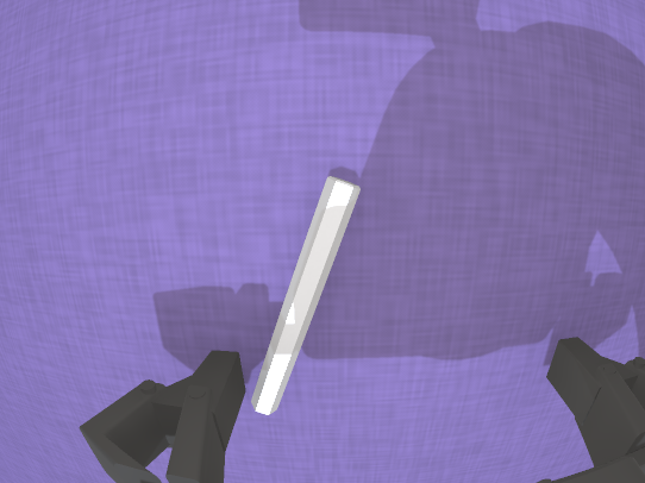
distance camera to the spot at pixel (384, 60) (centimetres):
9
spatial distance the spot at pixel (396, 208) to the spot at pixel (384, 60) (centimetres):
4
depth of the spot at pixel (396, 208) (centimetres):
10
the spot at pixel (82, 352) depth estimate (centimetres):
11
